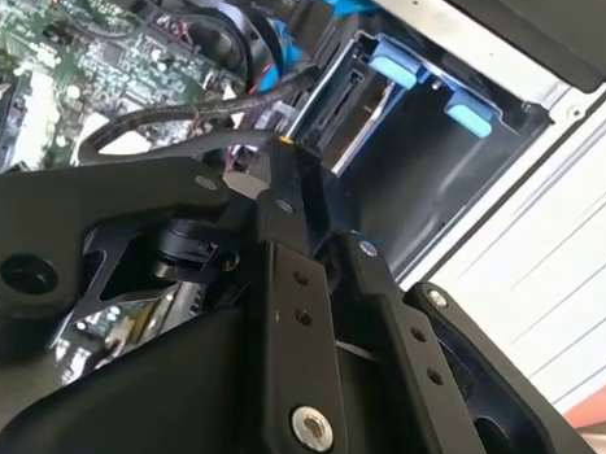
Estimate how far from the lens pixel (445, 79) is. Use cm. 18.1 cm
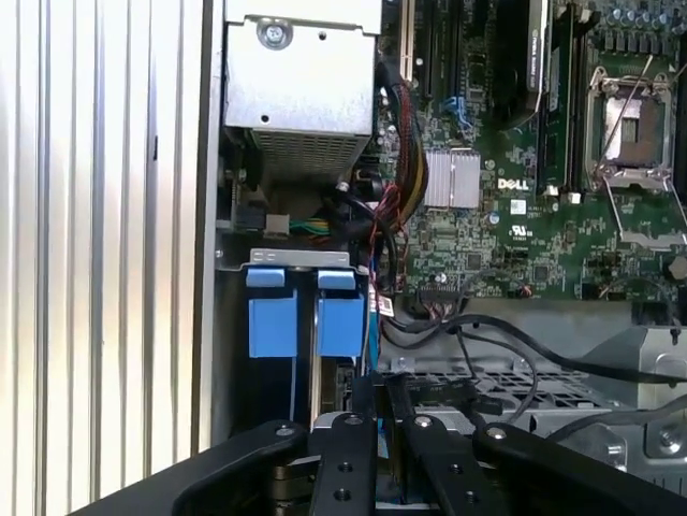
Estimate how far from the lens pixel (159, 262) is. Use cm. 32.8 cm
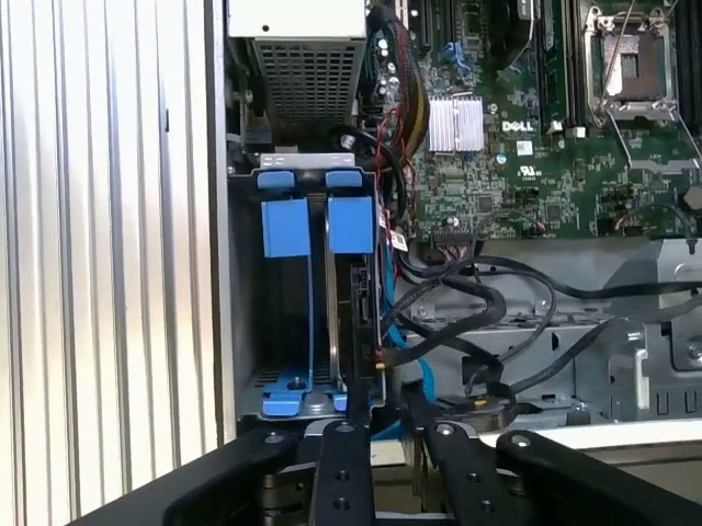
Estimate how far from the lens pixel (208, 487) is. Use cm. 8.7 cm
